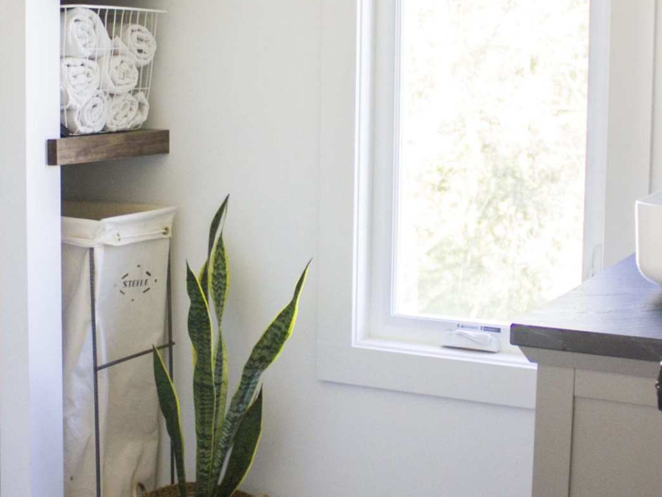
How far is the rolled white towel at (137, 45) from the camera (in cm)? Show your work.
Opposite edges: (118, 31), (154, 56)
Real size ≈ 11.0 cm
Size in the image = √((154 - 118)² + (56 - 31)²) = 44 px
Focal length ≈ 1190 px
Distance = focal length × real size / size in the image = 1190 × 11.0 / 44 = 297.5 cm
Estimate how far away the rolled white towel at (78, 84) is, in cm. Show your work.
Opposite edges: (77, 58), (77, 108)
Real size ≈ 11.7 cm
Size in the image = 108 - 58 = 50 px
Distance = focal length × real size / size in the image = 1190 × 11.7 / 50 = 278.5 cm
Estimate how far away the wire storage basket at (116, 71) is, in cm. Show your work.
Opposite edges: (109, 6), (109, 132)
Real size ≈ 30.6 cm
Size in the image = 132 - 6 = 126 px
Distance = focal length × real size / size in the image = 1190 × 30.6 / 126 = 289.0 cm
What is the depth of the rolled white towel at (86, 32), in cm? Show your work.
Opposite edges: (86, 6), (86, 59)
Real size ≈ 12.4 cm
Size in the image = 59 - 6 = 53 px
Distance = focal length × real size / size in the image = 1190 × 12.4 / 53 = 278.4 cm
